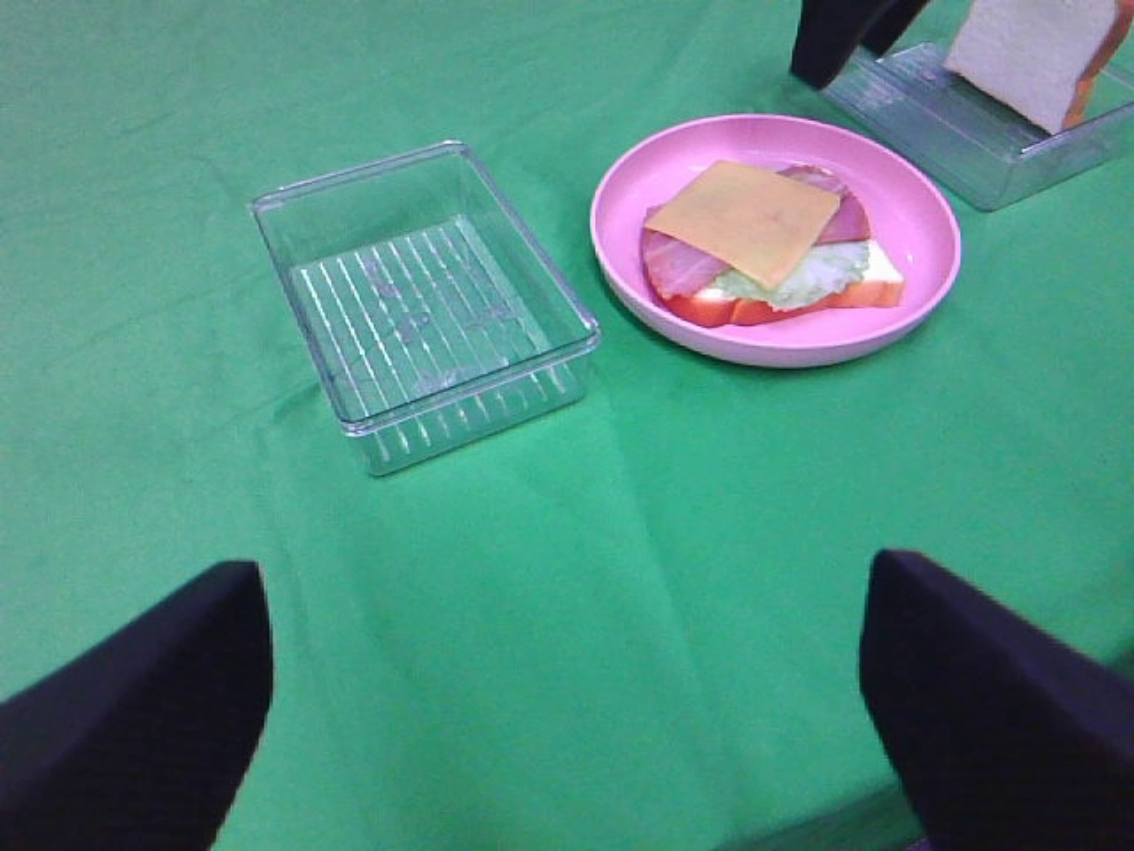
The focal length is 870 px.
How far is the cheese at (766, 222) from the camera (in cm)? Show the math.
Physical size ≈ 8.3 cm
Edge pixels: (690, 184), (810, 245)
Size in the image = sqrt((810 - 690)^2 + (245 - 184)^2) = 135 px
Depth = focal length * physical size / size in the image = 870 * 8.3 / 135 = 53.5 cm
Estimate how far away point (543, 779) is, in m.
0.340
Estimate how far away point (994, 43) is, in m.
0.619
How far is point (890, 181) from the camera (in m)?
0.545
